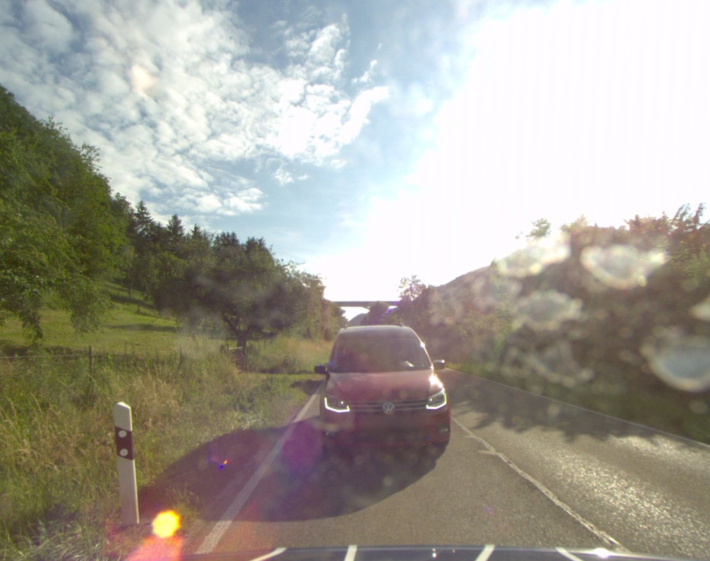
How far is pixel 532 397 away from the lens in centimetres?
1082

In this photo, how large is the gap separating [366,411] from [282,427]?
341cm

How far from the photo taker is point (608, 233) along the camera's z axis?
17.7m

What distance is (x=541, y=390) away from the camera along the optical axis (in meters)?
11.3

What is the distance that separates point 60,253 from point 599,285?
64.4ft

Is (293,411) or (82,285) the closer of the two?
(293,411)

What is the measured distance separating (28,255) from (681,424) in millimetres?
13311

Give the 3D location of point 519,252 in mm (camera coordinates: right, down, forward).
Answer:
(9573, -1499, 24132)

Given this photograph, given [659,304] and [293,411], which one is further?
[659,304]

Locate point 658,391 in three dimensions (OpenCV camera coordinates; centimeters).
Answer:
(964, 354, 1251)

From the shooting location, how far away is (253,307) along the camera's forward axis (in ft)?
80.9

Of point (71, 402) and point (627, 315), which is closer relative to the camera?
point (71, 402)

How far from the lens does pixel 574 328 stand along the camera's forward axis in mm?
16341

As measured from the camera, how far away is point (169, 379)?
32.4ft

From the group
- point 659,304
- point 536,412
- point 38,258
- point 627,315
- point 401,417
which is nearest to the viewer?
point 401,417

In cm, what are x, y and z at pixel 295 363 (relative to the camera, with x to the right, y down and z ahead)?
(-304, 433, 2048)

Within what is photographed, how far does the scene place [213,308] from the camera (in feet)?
72.1

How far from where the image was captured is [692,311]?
10.3 m

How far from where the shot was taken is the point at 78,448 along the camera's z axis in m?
4.39

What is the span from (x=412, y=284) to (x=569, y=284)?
5541 centimetres

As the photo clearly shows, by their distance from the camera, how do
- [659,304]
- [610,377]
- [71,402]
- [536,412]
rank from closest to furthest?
1. [71,402]
2. [536,412]
3. [659,304]
4. [610,377]

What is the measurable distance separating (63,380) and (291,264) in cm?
1673

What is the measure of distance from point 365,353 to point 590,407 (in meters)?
5.22
